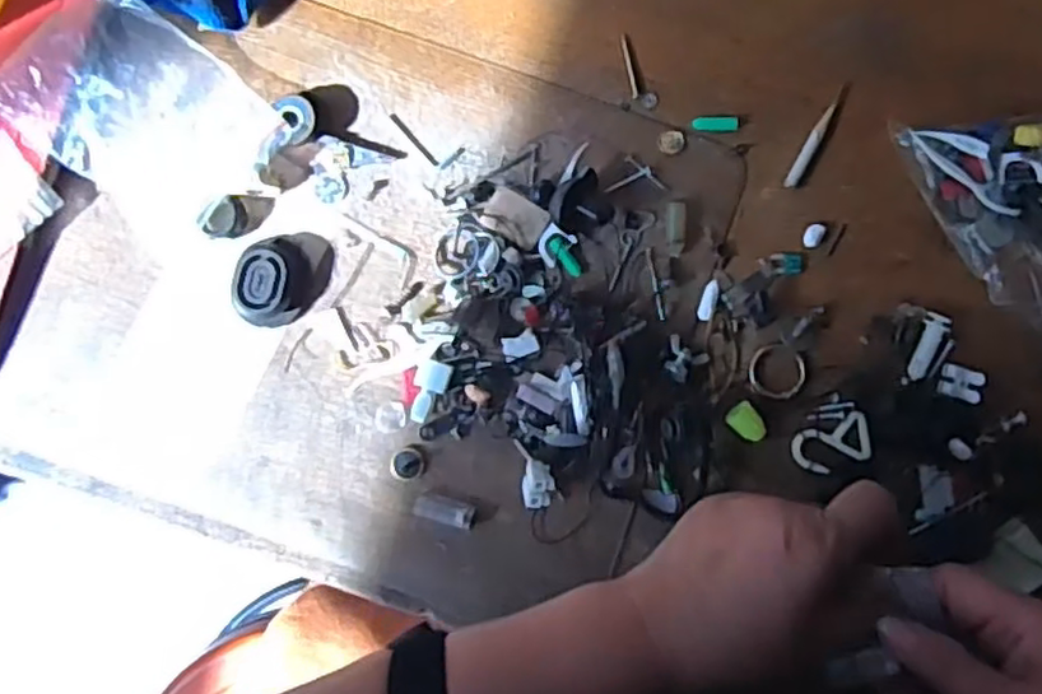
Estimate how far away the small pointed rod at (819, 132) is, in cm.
48.1
